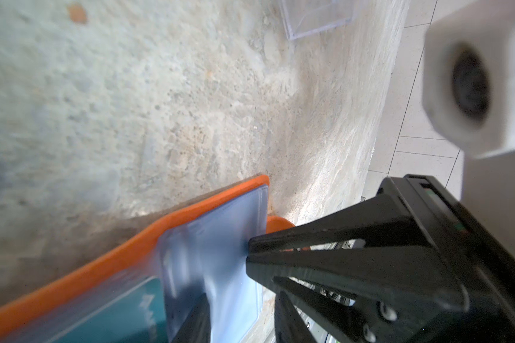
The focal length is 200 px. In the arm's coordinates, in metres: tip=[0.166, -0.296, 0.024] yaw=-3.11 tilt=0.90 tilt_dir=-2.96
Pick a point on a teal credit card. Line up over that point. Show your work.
Teal credit card: pixel (137, 336)
Where the gripper would land: (220, 289)
Gap right in the image: about -0.041 m
Gap up in the image: about 0.018 m (measured parallel to the ground, though from here the point appears below the landing spot)
Image right, in the arm's axes = (cos(yaw), sin(yaw)) = (cos(-3.11), sin(-3.11)) = (-1.000, -0.032)
Image up, in the arm's axes = (-sin(yaw), cos(yaw)) = (0.032, -1.000)
Move = gap right * image right + gap up * image up = -0.041 * (-1.000, -0.032) + 0.018 * (0.032, -1.000) = (0.042, -0.017) m
Target = tip + move = (0.166, -0.296) + (0.042, -0.017) = (0.208, -0.313) m
Distance to move = sqrt(0.042^2 + (-0.017)^2) = 0.045 m
Already lined up (within 0.02 m)? 0.045 >= 0.02, so no
